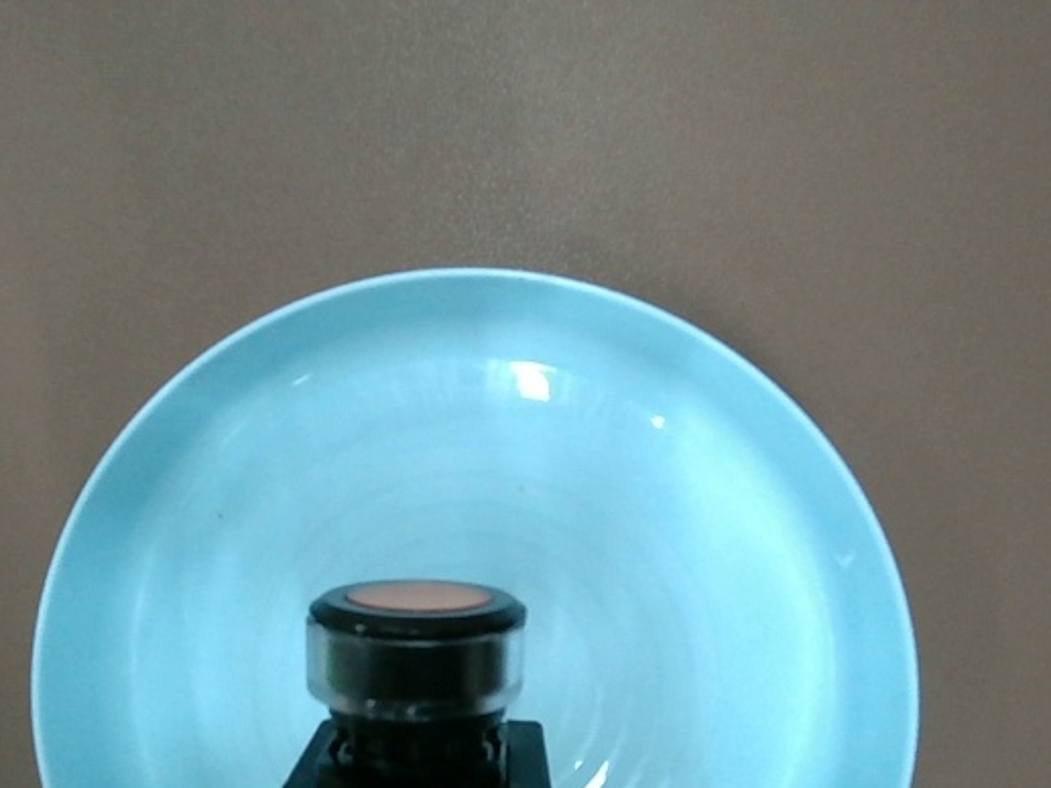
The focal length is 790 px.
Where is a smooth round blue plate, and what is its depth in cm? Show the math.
Location: (531, 435)
Edges: (63, 532), (906, 616)
Apparent span = √((906 - 63)² + (616 - 532)²) = 847 px
Real span ≈ 17.4 cm
Depth = focal length × real span / apparent span = 790 × 17.4 / 847 = 16.2 cm
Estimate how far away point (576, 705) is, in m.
0.178
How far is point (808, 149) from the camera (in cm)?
17.2
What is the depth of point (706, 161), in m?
0.172
